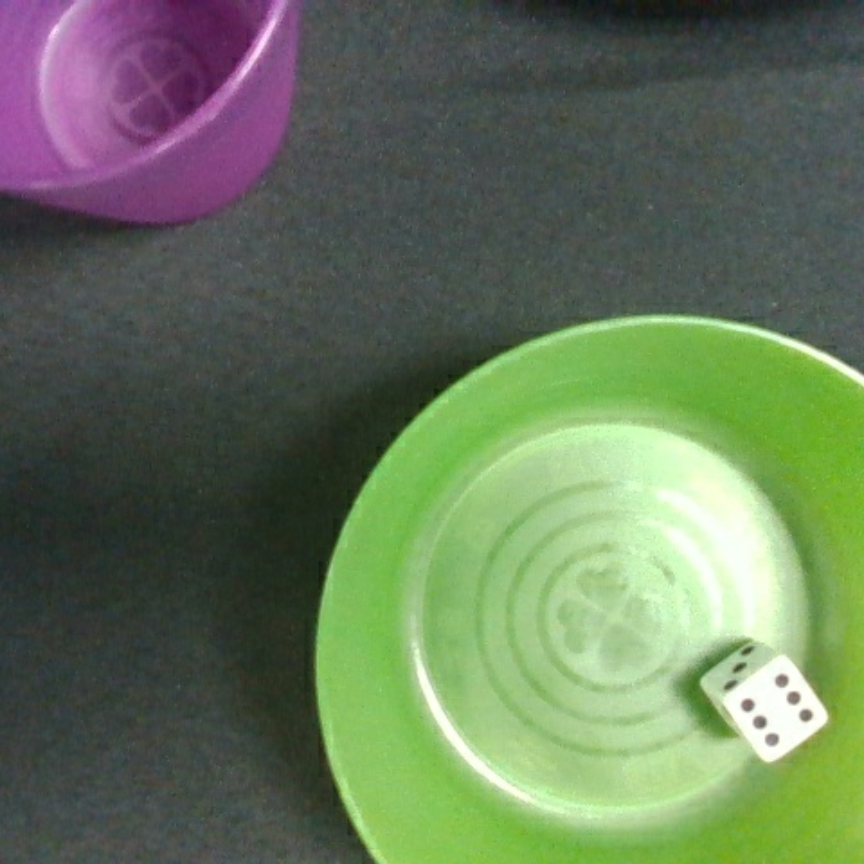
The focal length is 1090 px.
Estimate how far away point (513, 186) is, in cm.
23.3
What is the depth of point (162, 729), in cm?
23.6
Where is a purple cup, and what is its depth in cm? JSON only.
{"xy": [116, 108], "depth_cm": 23.2}
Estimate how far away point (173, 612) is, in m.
0.235
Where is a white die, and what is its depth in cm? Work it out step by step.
Position in the image: (756, 688)
Edge pixels: (733, 724), (800, 672)
Size in pixels = √((800 − 733)² + (724 − 672)²) = 85 px
True size ≈ 1.7 cm
Depth = focal length × true size / size in pixels = 1090 × 1.7 / 85 = 21.8 cm
